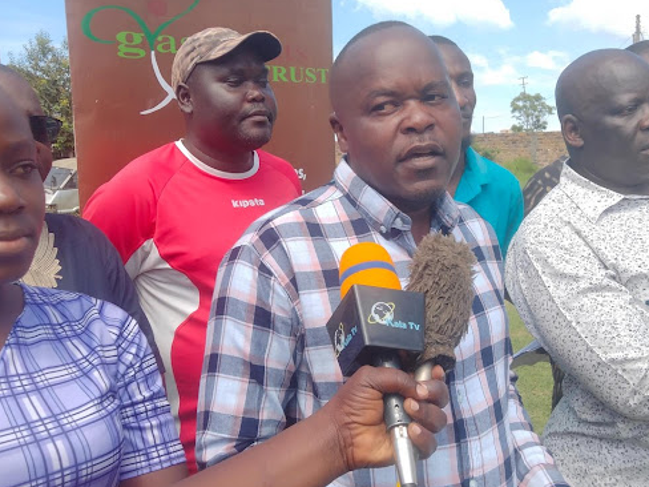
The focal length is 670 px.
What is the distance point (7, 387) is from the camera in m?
1.26

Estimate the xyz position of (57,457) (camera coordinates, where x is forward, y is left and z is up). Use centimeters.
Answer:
(122, 48, -38)

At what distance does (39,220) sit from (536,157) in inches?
1024

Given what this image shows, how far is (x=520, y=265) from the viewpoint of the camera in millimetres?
2049

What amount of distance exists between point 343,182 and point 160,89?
193 cm

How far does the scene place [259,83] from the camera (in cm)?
286

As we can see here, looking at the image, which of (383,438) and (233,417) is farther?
(233,417)

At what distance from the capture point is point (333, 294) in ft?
5.09

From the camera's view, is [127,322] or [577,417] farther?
[577,417]

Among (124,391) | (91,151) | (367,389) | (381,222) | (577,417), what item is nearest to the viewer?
(367,389)

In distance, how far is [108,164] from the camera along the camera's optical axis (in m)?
3.20

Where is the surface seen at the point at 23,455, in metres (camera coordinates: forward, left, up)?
(1.19, 0.53, -0.37)

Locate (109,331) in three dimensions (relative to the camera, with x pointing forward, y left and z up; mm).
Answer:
(1477, 470, -193)

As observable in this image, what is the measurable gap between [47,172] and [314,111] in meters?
2.07

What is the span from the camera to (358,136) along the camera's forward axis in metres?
1.79

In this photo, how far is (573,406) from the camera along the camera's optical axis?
2068mm

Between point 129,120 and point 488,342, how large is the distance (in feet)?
7.36

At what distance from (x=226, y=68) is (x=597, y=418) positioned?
1.92 meters

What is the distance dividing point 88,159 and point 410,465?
102 inches

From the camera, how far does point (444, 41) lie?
3658mm

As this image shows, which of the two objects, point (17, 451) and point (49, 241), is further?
point (49, 241)

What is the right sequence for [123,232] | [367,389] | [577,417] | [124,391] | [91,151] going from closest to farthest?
[367,389]
[124,391]
[577,417]
[123,232]
[91,151]

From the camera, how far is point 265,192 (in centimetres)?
282
